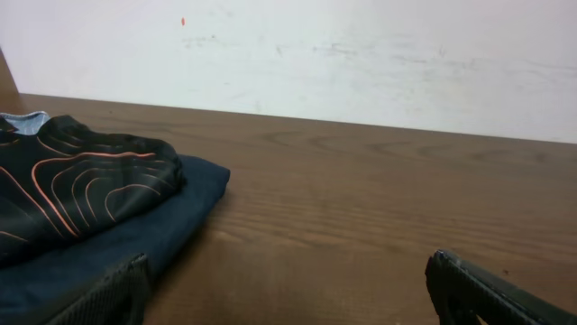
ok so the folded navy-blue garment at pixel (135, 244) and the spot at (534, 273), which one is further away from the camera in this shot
Probably the spot at (534, 273).
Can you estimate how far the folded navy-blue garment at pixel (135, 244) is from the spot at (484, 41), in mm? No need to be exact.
Around 629 mm.
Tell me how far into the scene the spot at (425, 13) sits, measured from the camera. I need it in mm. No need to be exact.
Estimated at 506 mm.
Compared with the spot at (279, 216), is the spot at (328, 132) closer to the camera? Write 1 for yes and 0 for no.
0
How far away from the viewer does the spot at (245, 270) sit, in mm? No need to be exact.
Roughly 288 mm.
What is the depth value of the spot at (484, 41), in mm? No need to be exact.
Depth: 527 mm.
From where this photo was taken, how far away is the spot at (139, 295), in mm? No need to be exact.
Roughly 88 mm.
